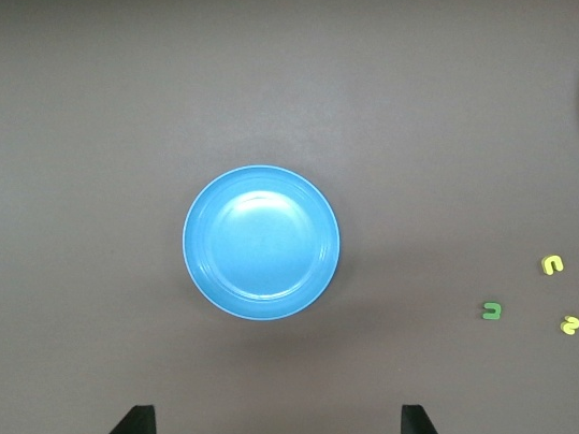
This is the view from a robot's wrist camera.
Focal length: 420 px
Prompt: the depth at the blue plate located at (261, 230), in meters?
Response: That's 0.543 m.

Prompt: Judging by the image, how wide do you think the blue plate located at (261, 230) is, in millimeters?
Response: The blue plate located at (261, 230): about 196 mm.

